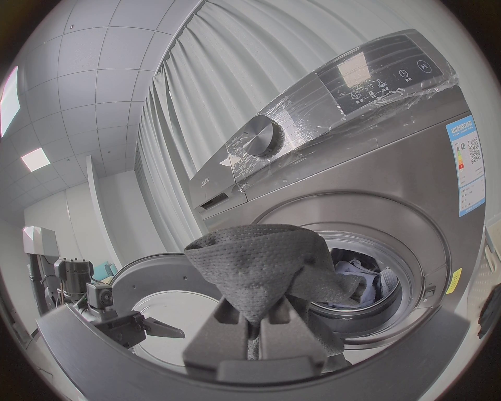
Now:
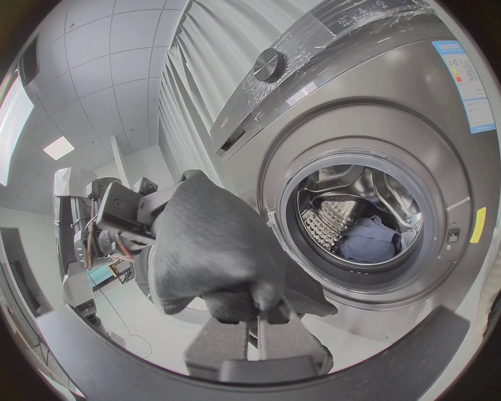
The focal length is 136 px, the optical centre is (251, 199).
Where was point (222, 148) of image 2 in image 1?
[202, 206]
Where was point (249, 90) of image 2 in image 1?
[235, 157]
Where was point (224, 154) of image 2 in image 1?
[203, 212]
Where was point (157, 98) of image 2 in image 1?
[138, 123]
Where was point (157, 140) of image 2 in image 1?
[133, 165]
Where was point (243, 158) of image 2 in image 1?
[225, 222]
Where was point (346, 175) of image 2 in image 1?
hidden
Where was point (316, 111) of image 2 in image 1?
[309, 195]
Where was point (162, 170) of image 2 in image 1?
[136, 197]
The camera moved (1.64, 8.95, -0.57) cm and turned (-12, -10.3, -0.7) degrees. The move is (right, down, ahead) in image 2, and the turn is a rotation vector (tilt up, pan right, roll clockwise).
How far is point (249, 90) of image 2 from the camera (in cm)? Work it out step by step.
Match in image 1: (235, 157)
Lens distortion: too large to triangulate
Estimated depth ≈ 22.1 cm
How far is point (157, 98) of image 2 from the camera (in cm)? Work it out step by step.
Match in image 1: (138, 123)
Lens distortion: too large to triangulate
Estimated depth ≈ 199.7 cm
